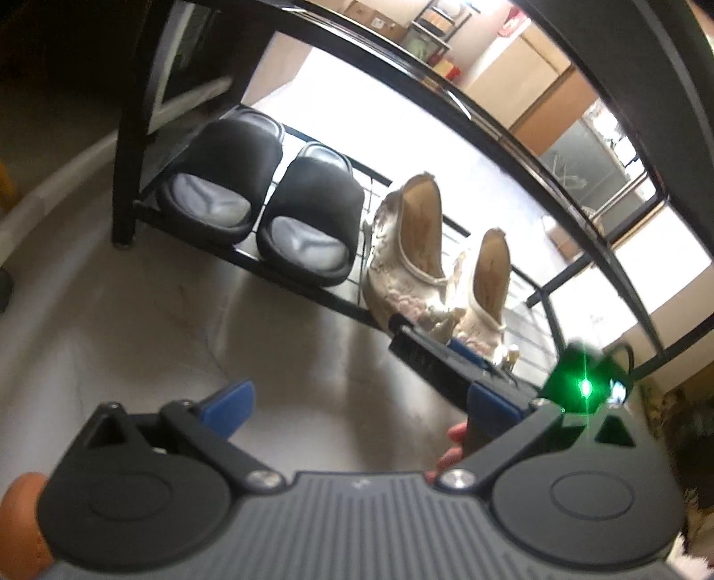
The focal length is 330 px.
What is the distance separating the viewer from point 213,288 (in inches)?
12.32

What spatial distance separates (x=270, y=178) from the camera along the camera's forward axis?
316 millimetres

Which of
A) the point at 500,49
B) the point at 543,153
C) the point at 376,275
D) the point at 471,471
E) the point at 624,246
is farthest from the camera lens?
the point at 543,153

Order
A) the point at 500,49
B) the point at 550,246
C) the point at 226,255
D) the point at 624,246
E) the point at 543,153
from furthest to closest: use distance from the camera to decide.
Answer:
1. the point at 543,153
2. the point at 500,49
3. the point at 550,246
4. the point at 624,246
5. the point at 226,255

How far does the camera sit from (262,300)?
0.340 metres

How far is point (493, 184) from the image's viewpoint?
128.7 centimetres

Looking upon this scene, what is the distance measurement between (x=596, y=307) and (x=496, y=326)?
3.608 feet

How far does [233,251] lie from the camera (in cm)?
28.4

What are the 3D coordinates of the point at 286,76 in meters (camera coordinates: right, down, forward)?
(-0.181, -0.571, 0.673)

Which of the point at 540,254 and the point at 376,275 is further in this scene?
the point at 540,254

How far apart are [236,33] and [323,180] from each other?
0.327 meters

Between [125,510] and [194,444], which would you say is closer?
[125,510]

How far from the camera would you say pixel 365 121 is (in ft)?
2.790

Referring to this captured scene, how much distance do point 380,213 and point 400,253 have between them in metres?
0.071

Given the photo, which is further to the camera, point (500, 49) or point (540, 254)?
point (500, 49)

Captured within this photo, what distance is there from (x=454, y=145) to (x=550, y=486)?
150.1 cm

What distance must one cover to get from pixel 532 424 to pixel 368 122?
95.7cm

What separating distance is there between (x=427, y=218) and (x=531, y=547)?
1.225ft

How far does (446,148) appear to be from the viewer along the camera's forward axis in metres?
1.168

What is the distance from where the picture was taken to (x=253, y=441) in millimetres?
255

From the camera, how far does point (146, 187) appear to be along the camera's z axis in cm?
25.1

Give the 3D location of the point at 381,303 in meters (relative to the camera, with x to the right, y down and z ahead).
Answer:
(0.022, 0.000, 0.327)

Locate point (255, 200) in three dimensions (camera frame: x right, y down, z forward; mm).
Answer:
(-100, -100, 298)
